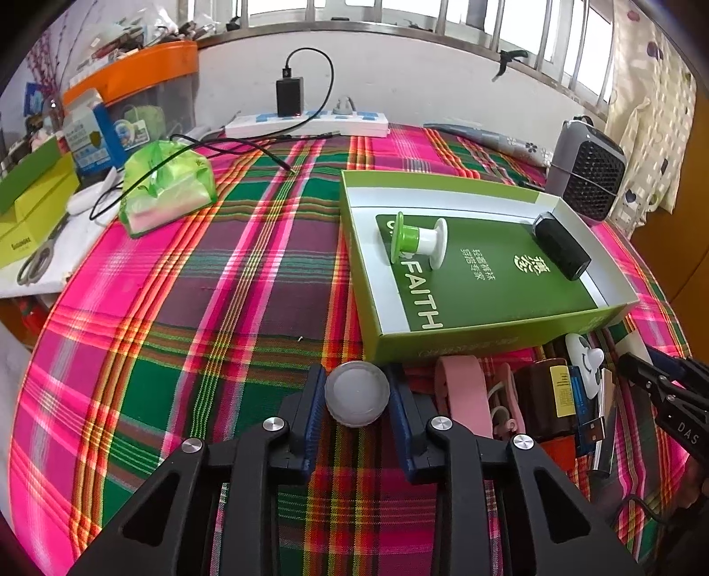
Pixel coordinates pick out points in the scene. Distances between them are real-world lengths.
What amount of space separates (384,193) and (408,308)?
10.6 cm

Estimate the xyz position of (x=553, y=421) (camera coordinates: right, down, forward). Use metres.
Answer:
(0.088, 0.053, 0.088)

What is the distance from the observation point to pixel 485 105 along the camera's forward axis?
1.530 ft

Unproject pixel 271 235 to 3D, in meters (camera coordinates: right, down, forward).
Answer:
(-0.061, -0.049, 0.193)

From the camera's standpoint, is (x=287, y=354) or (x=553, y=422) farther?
(x=287, y=354)

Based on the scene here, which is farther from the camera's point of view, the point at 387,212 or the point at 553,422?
the point at 387,212

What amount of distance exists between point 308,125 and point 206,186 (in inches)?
8.47

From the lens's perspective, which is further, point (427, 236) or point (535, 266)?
point (535, 266)

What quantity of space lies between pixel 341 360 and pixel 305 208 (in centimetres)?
13.4

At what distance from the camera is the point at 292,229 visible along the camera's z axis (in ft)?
0.643

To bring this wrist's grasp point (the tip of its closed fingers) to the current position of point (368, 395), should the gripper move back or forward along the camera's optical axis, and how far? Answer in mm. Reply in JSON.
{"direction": "back", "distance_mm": 25}

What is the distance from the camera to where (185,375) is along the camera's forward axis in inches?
4.75

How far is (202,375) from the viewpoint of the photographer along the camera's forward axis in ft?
0.401

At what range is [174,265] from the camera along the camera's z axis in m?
0.169

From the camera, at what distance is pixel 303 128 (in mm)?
341

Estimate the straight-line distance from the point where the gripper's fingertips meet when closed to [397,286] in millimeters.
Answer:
61

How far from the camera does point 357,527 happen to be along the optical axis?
0.277 feet

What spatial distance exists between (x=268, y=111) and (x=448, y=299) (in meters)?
0.574

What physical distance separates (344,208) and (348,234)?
0.075ft

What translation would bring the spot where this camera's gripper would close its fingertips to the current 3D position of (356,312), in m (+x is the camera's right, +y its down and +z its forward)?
(0.002, -0.029, 0.022)

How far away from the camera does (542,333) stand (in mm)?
127

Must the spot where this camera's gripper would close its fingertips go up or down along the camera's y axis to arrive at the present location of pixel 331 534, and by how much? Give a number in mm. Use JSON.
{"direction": "down", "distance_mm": 61}

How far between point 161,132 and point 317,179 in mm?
384

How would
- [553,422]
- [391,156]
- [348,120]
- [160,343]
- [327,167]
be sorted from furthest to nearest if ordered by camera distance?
[348,120] > [391,156] > [327,167] > [160,343] > [553,422]

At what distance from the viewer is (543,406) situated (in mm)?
93

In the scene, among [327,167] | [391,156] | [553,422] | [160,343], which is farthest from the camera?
[391,156]

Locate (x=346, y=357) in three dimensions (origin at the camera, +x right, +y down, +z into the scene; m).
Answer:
(-0.004, 0.028, 0.135)
